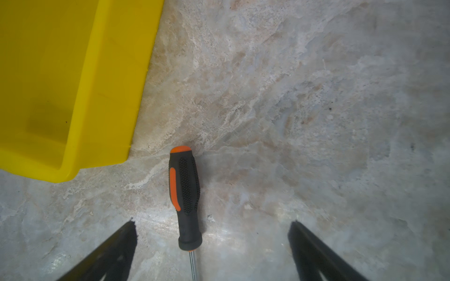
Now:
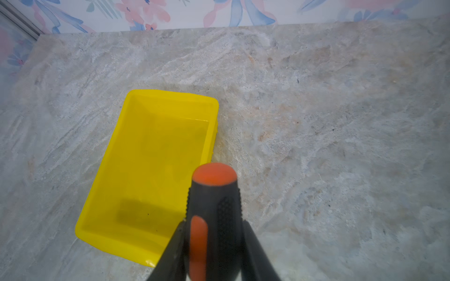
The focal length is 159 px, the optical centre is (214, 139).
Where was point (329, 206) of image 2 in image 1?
[330, 109]
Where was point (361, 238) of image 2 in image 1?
[371, 156]
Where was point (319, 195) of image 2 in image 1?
[317, 93]
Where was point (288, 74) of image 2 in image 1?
out of view
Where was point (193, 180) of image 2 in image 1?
moved
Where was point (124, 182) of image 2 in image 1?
[27, 75]
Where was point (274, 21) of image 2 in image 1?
out of view
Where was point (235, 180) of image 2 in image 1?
moved
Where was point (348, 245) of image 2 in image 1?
[347, 165]
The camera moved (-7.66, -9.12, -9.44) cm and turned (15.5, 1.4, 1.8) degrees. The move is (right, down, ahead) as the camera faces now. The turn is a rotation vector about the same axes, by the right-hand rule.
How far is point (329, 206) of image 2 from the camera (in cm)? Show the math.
Match in image 1: (330, 109)
Lens distortion: small, but non-square pixels can throw off triangulation
Depth ≈ 26.3 cm
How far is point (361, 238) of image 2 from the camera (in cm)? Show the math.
Match in image 1: (371, 156)
Lens distortion: small, but non-square pixels can throw off triangulation
Depth ≈ 24.3 cm
